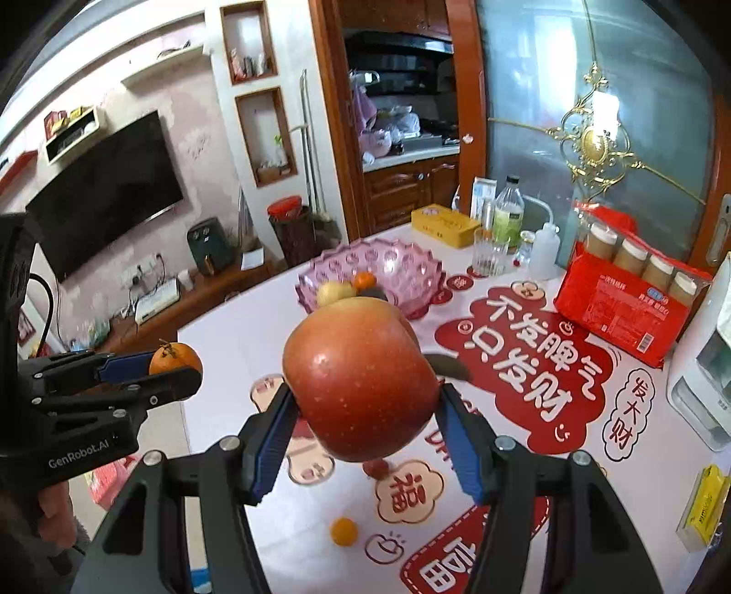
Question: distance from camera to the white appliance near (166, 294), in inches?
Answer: About 52.8 inches from the camera.

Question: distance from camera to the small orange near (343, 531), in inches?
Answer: It's 9.6 inches away.

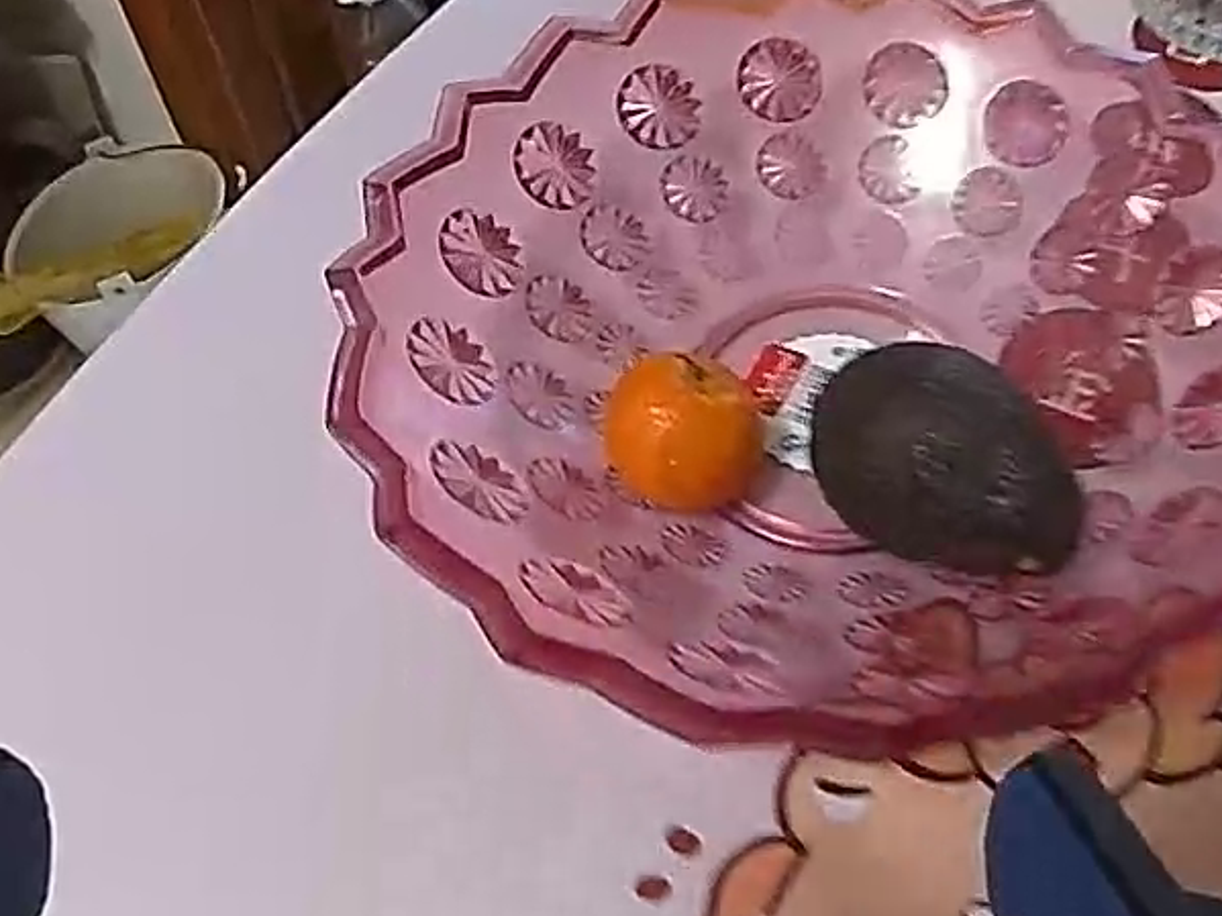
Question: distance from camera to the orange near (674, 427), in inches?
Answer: About 13.1 inches from the camera.

